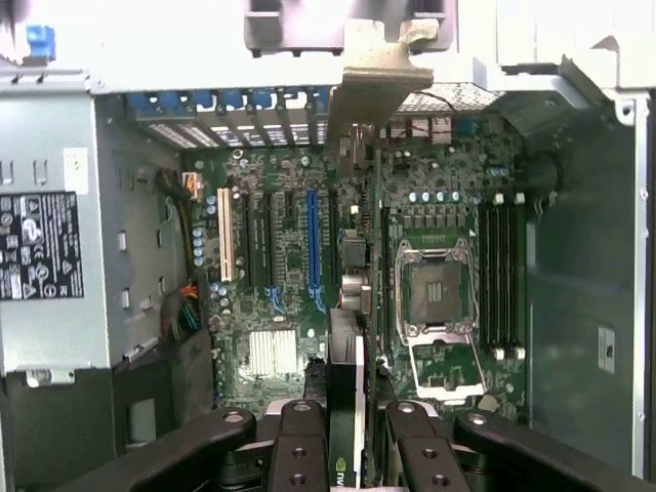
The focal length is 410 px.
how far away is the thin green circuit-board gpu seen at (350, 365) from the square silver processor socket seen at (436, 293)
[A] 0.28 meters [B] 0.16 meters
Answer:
[A] 0.28 meters
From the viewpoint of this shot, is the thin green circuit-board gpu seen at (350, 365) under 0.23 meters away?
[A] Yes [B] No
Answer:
[A] Yes
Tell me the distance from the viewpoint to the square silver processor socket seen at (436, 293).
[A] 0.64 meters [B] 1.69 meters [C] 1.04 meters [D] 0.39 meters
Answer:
[D] 0.39 meters
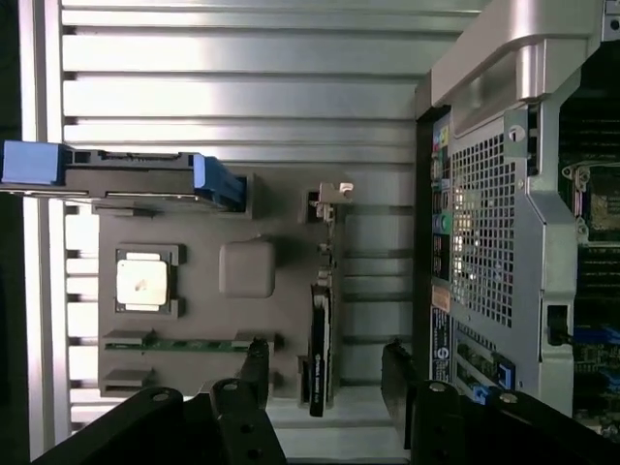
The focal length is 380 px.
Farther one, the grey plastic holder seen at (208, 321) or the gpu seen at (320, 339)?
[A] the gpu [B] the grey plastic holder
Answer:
[B] the grey plastic holder
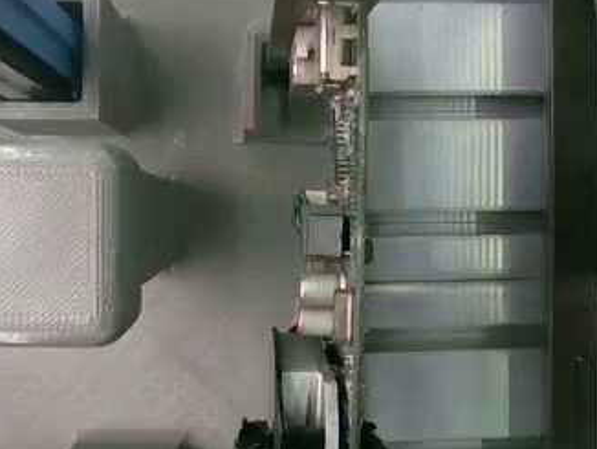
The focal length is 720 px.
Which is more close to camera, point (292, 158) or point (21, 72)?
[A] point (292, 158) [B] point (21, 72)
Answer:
[B] point (21, 72)
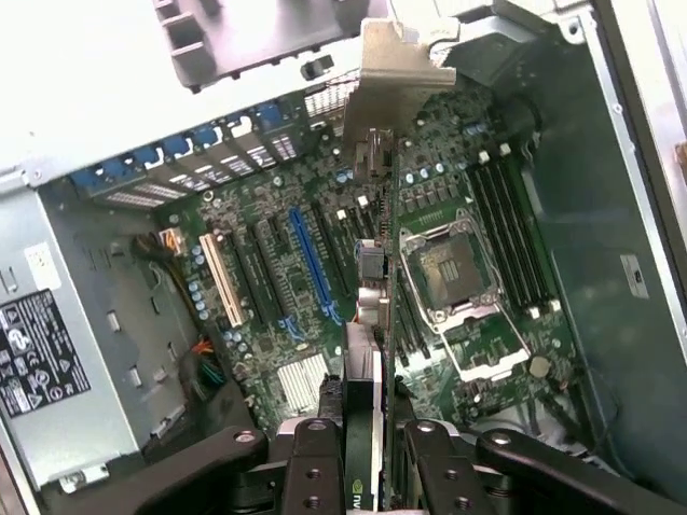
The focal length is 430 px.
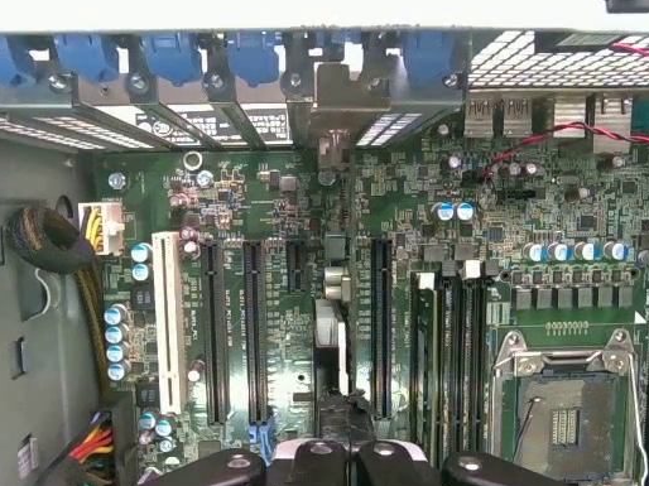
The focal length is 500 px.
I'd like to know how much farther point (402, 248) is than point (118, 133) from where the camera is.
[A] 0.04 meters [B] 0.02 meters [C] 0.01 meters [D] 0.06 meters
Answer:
[D] 0.06 meters
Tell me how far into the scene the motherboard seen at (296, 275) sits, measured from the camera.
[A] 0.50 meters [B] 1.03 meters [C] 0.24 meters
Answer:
[C] 0.24 meters
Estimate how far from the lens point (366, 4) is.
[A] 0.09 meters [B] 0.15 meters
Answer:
[A] 0.09 meters
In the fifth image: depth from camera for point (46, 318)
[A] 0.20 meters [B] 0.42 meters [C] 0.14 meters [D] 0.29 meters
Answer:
[A] 0.20 meters
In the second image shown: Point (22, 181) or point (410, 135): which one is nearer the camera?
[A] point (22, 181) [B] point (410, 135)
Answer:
[A] point (22, 181)
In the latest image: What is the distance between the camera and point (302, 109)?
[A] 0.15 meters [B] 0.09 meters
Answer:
[A] 0.15 meters
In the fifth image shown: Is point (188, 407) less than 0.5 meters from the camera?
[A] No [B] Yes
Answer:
[B] Yes
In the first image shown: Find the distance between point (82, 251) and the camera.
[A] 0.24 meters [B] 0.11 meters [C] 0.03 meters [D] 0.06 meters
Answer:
[A] 0.24 meters
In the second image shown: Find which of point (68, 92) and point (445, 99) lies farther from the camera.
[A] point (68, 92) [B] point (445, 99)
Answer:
[A] point (68, 92)
